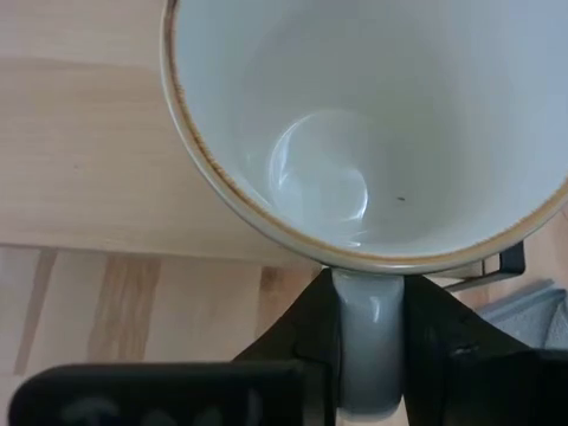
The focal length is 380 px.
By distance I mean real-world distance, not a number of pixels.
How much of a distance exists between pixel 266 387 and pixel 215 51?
0.274 ft

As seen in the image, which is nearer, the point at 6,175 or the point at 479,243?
the point at 479,243

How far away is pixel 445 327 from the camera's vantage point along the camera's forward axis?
0.067m

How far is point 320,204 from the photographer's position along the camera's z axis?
12.0cm

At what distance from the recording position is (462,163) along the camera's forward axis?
107 millimetres

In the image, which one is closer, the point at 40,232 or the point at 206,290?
the point at 40,232

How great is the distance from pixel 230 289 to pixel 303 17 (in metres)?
0.261

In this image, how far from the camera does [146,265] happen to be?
1.135 feet

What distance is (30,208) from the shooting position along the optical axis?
206 mm

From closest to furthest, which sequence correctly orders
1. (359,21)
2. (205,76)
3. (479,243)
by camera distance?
(479,243) < (205,76) < (359,21)

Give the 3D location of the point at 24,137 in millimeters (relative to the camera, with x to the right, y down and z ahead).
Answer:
(-138, -40, 219)

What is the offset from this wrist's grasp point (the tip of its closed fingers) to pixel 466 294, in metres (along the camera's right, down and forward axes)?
(0.141, 0.053, 0.218)

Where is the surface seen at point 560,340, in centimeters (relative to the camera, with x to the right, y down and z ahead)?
(22.6, 10.4, 29.1)

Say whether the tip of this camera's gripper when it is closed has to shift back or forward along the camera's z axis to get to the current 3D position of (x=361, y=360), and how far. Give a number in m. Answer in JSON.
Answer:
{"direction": "back", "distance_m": 0.027}

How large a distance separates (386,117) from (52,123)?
7.35 inches

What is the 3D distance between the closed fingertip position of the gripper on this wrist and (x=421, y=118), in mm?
55

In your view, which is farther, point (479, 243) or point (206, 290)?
point (206, 290)

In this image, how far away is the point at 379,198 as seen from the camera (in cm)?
12.0

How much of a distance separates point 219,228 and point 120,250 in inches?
1.94

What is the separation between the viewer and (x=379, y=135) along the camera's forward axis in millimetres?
125

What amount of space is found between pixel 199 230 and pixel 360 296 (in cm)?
13.2

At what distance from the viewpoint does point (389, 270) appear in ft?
0.235

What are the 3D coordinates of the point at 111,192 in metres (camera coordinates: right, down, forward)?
(-0.088, -0.011, 0.207)

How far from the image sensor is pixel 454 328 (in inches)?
2.59

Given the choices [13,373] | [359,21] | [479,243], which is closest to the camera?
[479,243]

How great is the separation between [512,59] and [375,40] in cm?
4.0

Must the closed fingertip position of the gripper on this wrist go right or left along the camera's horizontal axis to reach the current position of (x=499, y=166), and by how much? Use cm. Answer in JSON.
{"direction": "right", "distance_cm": 3.4}
